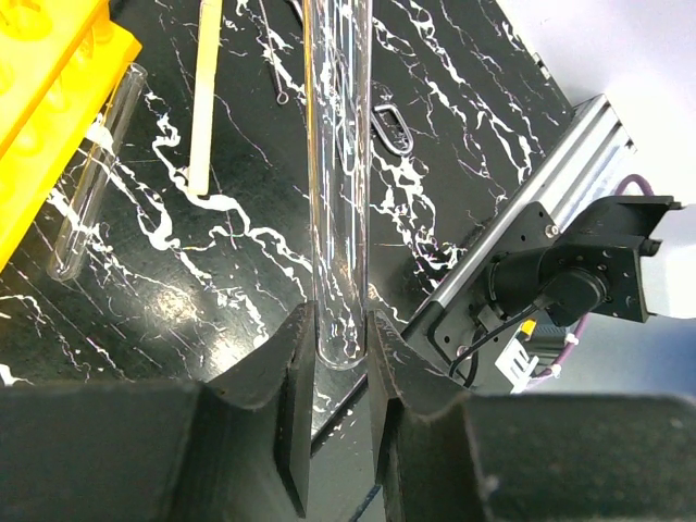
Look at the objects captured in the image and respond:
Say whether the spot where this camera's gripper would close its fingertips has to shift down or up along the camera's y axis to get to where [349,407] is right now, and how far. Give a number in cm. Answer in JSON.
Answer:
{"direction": "down", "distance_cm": 9.1}

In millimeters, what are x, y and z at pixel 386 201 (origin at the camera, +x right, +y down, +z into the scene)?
(32, -55, 369)

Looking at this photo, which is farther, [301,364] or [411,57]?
[411,57]

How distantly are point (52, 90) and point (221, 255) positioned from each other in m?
0.14

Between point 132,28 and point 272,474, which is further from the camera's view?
point 132,28

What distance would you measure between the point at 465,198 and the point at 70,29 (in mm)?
328

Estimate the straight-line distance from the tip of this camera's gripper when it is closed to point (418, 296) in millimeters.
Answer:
231

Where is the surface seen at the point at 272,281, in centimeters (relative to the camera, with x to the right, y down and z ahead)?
(-5.7, 1.2, 31.6)

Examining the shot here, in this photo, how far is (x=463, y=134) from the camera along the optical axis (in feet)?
1.38

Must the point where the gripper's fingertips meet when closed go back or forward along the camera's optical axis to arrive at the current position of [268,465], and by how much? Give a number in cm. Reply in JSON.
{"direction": "back", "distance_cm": 9.2}

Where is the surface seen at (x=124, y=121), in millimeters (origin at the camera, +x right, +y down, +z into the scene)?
(-152, -97, 284)

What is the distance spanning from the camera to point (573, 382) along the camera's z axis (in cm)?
44.2

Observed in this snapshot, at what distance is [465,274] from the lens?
0.39m

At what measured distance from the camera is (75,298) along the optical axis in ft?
0.85

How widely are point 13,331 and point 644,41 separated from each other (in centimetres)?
64.3

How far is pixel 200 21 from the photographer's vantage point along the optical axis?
30.2 centimetres

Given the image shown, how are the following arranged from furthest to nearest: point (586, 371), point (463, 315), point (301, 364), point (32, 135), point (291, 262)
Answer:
1. point (586, 371)
2. point (463, 315)
3. point (291, 262)
4. point (32, 135)
5. point (301, 364)

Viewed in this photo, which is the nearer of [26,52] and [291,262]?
[26,52]

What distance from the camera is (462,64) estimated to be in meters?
0.43

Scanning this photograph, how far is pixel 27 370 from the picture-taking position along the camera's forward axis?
0.801 feet

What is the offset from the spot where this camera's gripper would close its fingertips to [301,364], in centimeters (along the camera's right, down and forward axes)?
(-0.9, 0.3, -5.3)

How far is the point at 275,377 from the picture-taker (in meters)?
0.08

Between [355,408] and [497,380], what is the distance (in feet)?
0.49

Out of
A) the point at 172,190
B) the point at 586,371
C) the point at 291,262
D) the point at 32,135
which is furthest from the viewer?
the point at 586,371

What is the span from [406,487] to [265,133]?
1.001 feet

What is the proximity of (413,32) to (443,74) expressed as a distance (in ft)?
0.16

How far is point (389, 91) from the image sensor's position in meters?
0.39
